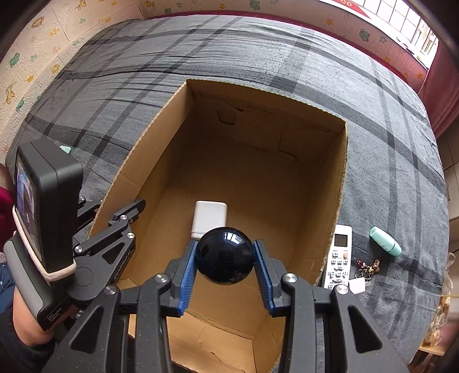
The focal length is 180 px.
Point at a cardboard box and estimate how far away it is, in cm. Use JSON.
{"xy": [266, 154], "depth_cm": 27.4}
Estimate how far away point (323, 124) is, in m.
0.18
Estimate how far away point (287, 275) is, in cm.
7.7
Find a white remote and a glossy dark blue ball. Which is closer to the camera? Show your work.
White remote: pixel (338, 262), depth: about 20.6 cm
Glossy dark blue ball: pixel (223, 255), depth: about 9.5 cm
Compare the depths: 9.5 < 20.6
Closer to the camera: glossy dark blue ball
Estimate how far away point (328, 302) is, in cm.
6.0
